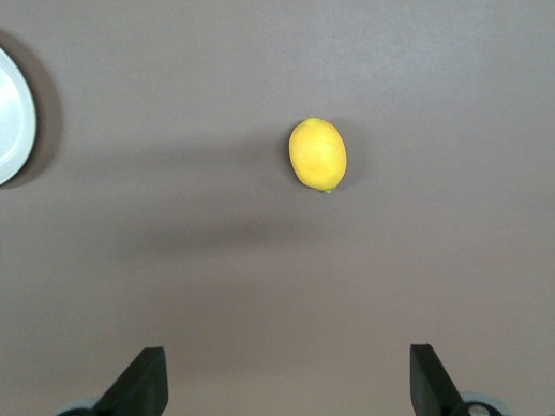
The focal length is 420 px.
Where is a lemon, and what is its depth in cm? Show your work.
Position in the image: (317, 145)
Opposite edges: (318, 118), (318, 189)
Span in pixels = 189 - 118 = 71 px
True span ≈ 7.7 cm
Distance = focal length × true span / span in pixels = 420 × 7.7 / 71 = 45.5 cm
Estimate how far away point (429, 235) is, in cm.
53.3
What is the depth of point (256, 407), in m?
0.599
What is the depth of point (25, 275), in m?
0.549
